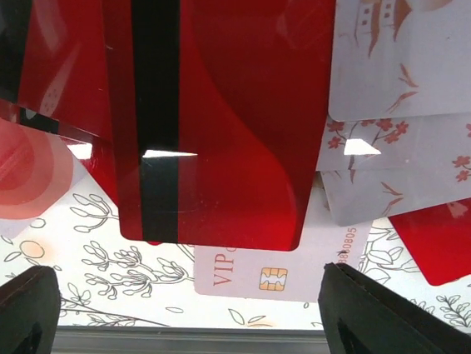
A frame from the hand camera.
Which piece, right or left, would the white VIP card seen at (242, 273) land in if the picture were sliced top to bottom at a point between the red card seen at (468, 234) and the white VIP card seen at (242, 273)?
left

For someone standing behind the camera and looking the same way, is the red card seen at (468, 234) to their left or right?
right

